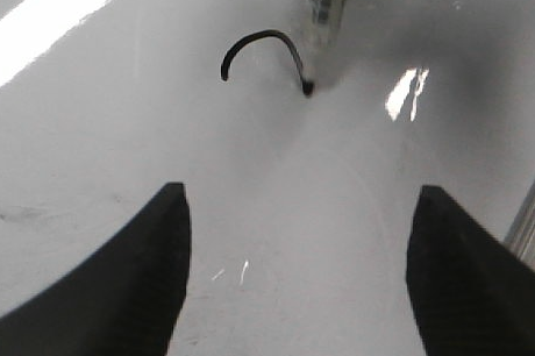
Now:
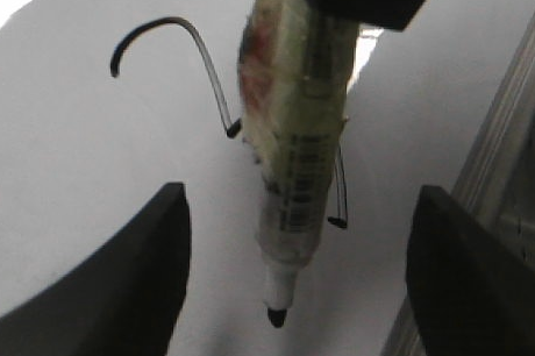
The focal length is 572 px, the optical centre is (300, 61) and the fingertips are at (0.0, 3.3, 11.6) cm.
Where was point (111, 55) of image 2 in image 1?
[221, 61]
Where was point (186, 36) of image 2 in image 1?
[284, 48]
